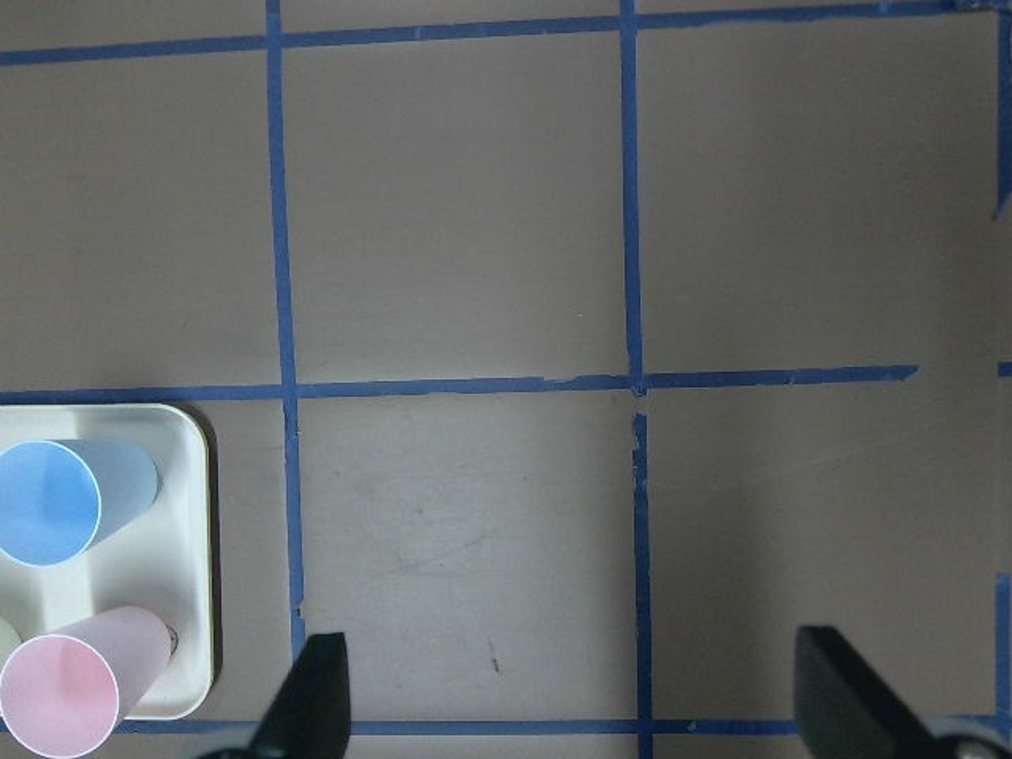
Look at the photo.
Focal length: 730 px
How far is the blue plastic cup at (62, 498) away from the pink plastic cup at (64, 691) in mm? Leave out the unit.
125
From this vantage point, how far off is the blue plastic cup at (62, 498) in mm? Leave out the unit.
454
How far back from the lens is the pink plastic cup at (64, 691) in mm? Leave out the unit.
464
